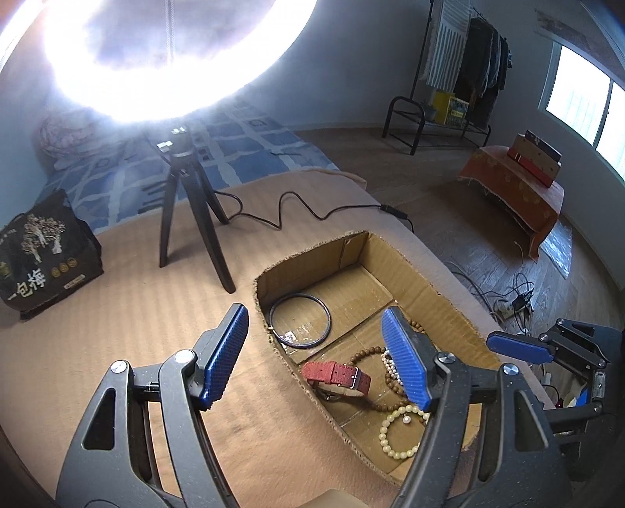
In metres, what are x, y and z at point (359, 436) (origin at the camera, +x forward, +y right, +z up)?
(0.180, 0.046, -0.187)

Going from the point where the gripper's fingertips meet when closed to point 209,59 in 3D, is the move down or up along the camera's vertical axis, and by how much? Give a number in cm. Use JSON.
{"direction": "up", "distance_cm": 20.0}

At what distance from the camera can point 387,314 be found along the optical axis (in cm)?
11.0

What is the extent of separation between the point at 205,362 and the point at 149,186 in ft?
1.799

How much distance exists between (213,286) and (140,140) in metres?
0.759

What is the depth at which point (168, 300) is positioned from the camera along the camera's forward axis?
0.268m

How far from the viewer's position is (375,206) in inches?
18.33

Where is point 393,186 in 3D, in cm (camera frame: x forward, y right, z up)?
(119.0, 42.0, 32.0)

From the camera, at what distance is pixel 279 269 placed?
25.2cm

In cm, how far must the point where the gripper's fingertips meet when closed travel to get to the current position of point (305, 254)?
13.8

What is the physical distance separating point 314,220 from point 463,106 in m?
2.089

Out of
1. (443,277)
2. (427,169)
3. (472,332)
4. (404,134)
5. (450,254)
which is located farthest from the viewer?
(404,134)

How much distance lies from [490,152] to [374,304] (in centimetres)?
151.1

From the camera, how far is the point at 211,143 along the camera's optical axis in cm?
63.4

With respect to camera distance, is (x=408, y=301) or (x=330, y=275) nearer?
(x=408, y=301)

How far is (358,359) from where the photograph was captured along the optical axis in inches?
9.50

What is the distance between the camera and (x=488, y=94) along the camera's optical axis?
1407 millimetres

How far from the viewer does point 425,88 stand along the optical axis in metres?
1.463

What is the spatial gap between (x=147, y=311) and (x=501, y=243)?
1407 millimetres

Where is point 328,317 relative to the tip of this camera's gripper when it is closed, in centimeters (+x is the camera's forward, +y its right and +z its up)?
(14.0, 1.8, -4.7)

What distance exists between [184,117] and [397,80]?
6.916 feet

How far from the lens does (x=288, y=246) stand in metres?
0.360

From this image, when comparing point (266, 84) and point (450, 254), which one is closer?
point (450, 254)

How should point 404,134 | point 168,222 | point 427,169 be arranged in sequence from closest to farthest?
1. point 168,222
2. point 427,169
3. point 404,134

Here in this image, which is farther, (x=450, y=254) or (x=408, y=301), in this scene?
(x=450, y=254)

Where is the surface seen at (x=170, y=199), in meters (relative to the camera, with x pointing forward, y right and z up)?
(0.247, -0.169, 0.057)

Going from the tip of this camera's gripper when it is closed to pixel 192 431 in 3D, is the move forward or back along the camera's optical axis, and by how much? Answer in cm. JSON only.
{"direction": "back", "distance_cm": 8.8}
